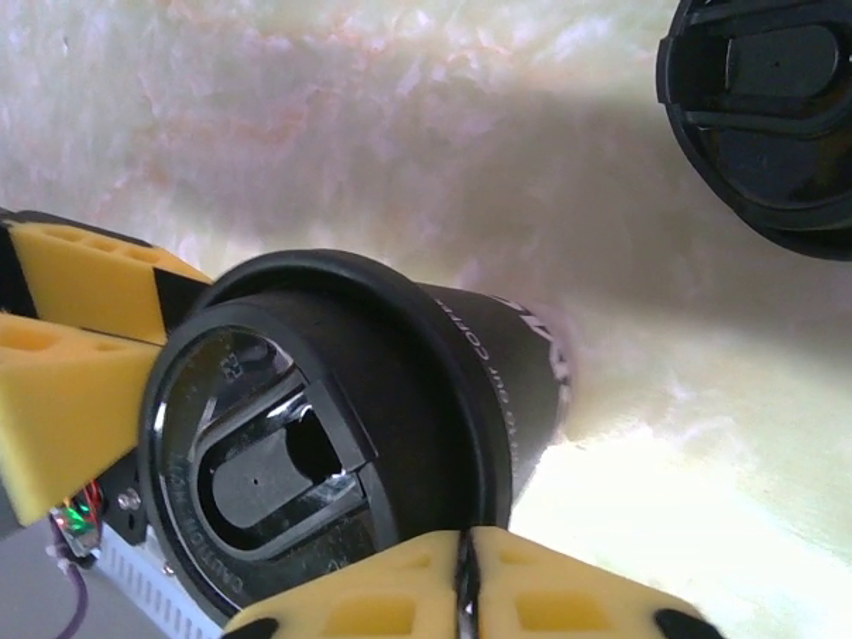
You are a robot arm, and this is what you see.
1. Suppose the robot wants the cup seen at 790,120 to leave its view as fast as possible. Should it rotate the camera left or right?
left
2. For the slowest grab of the cup seen at 790,120, should the gripper parked at the right or left edge of the picture be used?
left
